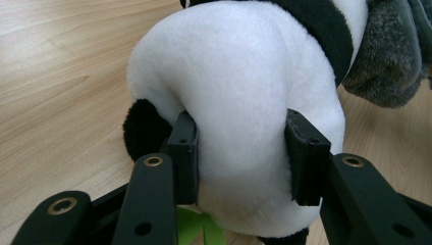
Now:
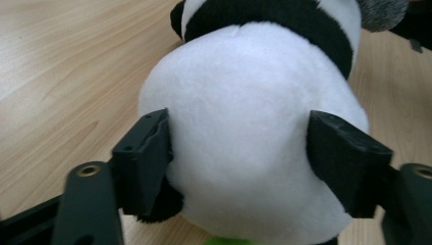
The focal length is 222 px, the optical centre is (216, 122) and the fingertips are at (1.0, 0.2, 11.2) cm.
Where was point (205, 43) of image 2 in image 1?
[200, 6]
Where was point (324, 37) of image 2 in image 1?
[325, 29]
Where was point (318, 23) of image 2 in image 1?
[323, 14]
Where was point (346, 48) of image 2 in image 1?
[347, 45]
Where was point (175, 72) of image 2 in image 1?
[165, 31]
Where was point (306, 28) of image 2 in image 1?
[308, 15]
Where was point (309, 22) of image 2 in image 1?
[313, 10]
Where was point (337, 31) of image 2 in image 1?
[342, 25]
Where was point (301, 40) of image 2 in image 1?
[299, 27]
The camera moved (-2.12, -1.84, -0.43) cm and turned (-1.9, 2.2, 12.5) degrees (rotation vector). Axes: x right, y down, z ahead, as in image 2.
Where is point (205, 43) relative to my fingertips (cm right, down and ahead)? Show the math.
Same point in image 1: (200, 6)
Lens distortion: small
Corrected for the turn = (200, 6) rotated by (1.9, -2.2, -12.5) degrees = (165, 3)
Parallax in x = 165 - 205 = -40 px
Pixels from centre = 165 - 216 = -51 px
Depth = (focal length * move right - pixels from centre * move ahead) / parallax = (222 * (-2.12) - (-51) * (-0.43)) / (-40) = (-470.64 - 21.93) / (-40) = -492.57 / (-40) = 12.3 cm
Right of the camera = (x - centre x) * depth / focal length = (205 - 216) * 12.3 / 222 = -0.6 cm
Down from the camera = (y - centre y) * depth / focal length = (43 - 122) * 12.3 / 222 = -4.4 cm
From the fingertips = (right, down, depth) - fingertips = (-0.6, -4.4, 12.3) - (1.0, 0.2, 11.2) = (-1.6, -4.6, 1.1) cm
Between the fingers? no
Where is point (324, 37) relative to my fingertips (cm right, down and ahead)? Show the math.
Same point in image 1: (325, 29)
Lens distortion: small
Corrected for the turn = (325, 29) rotated by (1.9, -2.2, -12.5) degrees = (293, 1)
Parallax in y = 1 - 37 = -36 px
Pixels from centre = 1 - 122 = -121 px
Depth = (focal length * move down - pixels from centre * move ahead) / parallax = (222 * (-1.84) - (-121) * (-0.43)) / (-36) = (-408.48 - 52.03) / (-36) = -460.51 / (-36) = 12.8 cm
Right of the camera = (x - centre x) * depth / focal length = (324 - 216) * 12.8 / 222 = 6.2 cm
Down from the camera = (y - centre y) * depth / focal length = (37 - 122) * 12.8 / 222 = -4.9 cm
From the fingertips = (right, down, depth) - fingertips = (6.2, -4.9, 12.8) - (1.0, 0.2, 11.2) = (5.2, -5.1, 1.6) cm
Between the fingers? no
